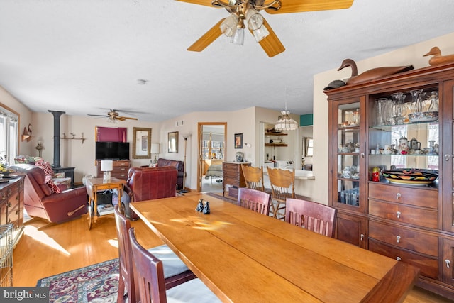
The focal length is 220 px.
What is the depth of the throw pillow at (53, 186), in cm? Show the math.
Endpoints: (48, 180), (58, 193)
Physical span ≈ 25.6 cm
Span in the image = √((58 − 48)² + (193 − 180)²) = 16 px
Distance from the camera = focal length × physical span / span in the image = 220 × 25.6 / 16 = 352.0 cm
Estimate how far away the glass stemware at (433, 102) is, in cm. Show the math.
Endpoints: (433, 90), (432, 111)
Physical span ≈ 18.6 cm
Span in the image = √((433 − 432)² + (111 − 90)²) = 21 px
Distance from the camera = focal length × physical span / span in the image = 220 × 18.6 / 21 = 194.9 cm
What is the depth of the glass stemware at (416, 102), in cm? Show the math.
Endpoints: (417, 89), (418, 112)
Physical span ≈ 21.5 cm
Span in the image = √((418 − 417)² + (112 − 89)²) = 23 px
Distance from the camera = focal length × physical span / span in the image = 220 × 21.5 / 23 = 205.7 cm
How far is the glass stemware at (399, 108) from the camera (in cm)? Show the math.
Endpoints: (398, 92), (399, 124)
Physical span ≈ 31.8 cm
Span in the image = √((399 − 398)² + (124 − 92)²) = 32 px
Distance from the camera = focal length × physical span / span in the image = 220 × 31.8 / 32 = 218.6 cm
